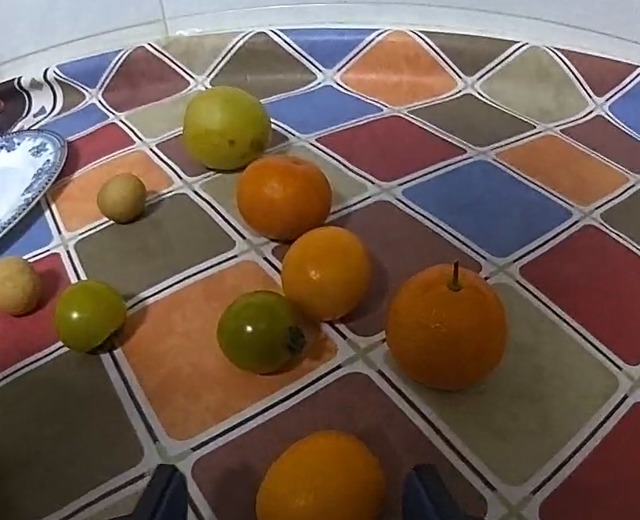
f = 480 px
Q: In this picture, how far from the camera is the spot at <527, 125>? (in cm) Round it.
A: 31 centimeters from the camera.
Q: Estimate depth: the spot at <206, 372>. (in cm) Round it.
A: It's 17 centimeters away.
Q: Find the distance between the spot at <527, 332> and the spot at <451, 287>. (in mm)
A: Close to 55 millimeters.
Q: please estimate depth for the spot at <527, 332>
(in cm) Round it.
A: 18 centimeters or so.
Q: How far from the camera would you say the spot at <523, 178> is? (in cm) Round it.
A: That's 26 centimeters.
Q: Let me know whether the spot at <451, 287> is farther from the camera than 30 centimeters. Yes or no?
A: No.
